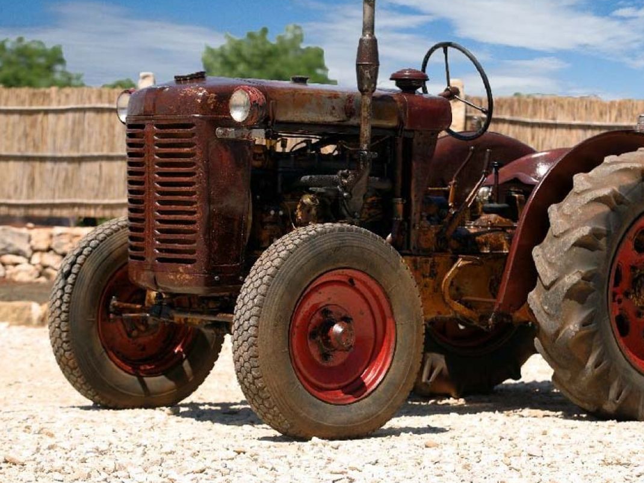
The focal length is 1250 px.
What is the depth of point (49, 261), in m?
18.625
